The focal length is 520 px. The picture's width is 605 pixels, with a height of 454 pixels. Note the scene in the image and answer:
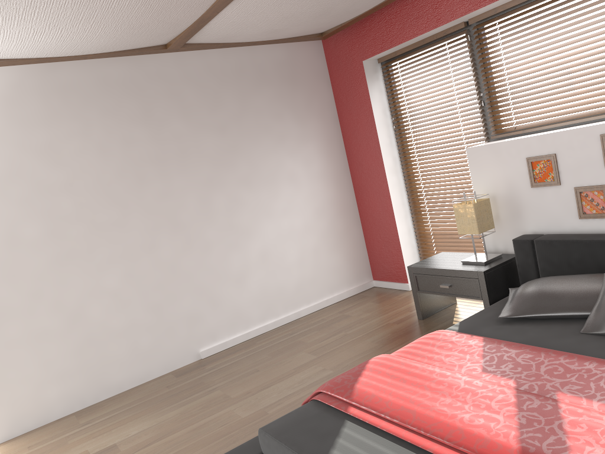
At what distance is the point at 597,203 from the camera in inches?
123

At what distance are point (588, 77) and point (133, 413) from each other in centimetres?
363

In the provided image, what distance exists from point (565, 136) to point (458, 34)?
1.25m

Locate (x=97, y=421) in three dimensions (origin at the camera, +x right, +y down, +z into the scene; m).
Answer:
(-1.37, 1.29, 3.49)

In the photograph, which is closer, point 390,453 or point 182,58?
point 390,453

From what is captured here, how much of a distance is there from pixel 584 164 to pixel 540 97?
0.65m

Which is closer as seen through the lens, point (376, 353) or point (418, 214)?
point (376, 353)

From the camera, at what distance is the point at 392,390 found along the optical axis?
2192 millimetres

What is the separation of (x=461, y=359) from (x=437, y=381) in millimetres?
271

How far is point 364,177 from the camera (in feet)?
16.3

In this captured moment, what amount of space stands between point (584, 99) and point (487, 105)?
28.3 inches

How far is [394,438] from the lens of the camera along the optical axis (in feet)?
6.32

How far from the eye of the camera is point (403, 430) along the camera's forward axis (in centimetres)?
193

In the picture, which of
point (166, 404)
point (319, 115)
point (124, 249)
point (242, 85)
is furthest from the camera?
point (319, 115)

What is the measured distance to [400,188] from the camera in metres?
4.80

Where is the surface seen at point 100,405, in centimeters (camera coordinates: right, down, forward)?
(-145, 128, 376)

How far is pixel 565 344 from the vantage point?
236 centimetres

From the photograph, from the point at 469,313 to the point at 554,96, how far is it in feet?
5.34

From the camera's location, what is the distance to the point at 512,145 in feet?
11.4

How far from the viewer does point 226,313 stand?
4.39 meters

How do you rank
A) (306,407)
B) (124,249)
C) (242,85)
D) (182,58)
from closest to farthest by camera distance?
(306,407) → (124,249) → (182,58) → (242,85)

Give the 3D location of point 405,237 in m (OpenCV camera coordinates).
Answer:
(0.95, 0.10, 4.82)

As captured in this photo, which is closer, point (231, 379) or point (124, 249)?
point (231, 379)
